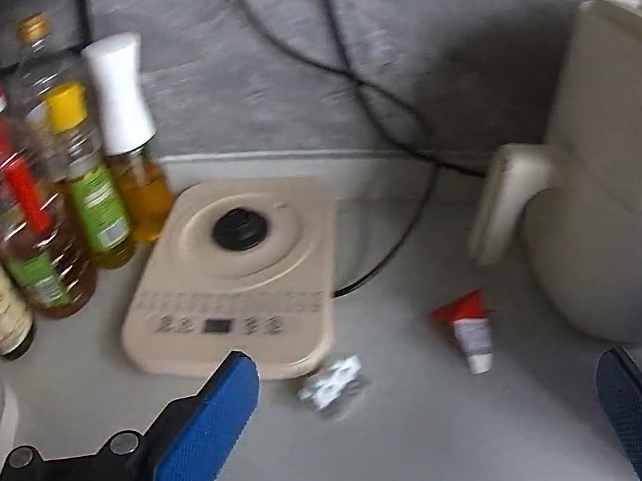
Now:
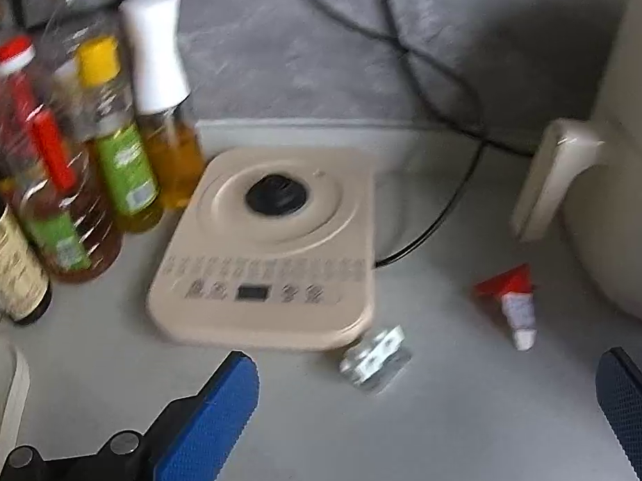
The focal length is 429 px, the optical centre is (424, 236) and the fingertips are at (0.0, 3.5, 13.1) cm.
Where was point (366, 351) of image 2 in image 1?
[323, 379]
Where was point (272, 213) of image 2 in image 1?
[235, 247]
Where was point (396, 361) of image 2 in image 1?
[353, 388]
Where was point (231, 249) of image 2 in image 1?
[197, 284]
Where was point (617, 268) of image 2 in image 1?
[573, 289]
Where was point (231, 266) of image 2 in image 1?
[197, 300]
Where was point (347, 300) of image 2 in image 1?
[306, 331]
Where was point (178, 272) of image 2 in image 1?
[149, 308]
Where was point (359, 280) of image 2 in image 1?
[317, 310]
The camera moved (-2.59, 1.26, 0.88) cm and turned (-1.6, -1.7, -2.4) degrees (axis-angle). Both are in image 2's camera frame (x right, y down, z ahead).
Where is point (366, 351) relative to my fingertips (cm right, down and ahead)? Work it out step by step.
In image 1: (323, 379)
Lens distortion: too large to triangulate
Depth by eye ≈ 26.6 cm
Right of the camera ≈ -3.7 cm
Down from the camera ≈ 7.4 cm
Offset = (right, down, depth) - fingertips = (-3.7, 7.4, 26.6) - (0.0, 3.5, 13.1) = (-3.7, 3.9, 13.5) cm
Between the fingers? no
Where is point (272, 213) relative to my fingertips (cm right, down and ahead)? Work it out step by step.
In image 1: (235, 247)
Lens distortion: too large to triangulate
Depth by eye ≈ 34.3 cm
Right of the camera ≈ -12.7 cm
Down from the camera ≈ -1.9 cm
Offset = (right, down, depth) - fingertips = (-12.7, -1.9, 34.3) - (0.0, 3.5, 13.1) = (-12.7, -5.4, 21.2) cm
Between the fingers? no
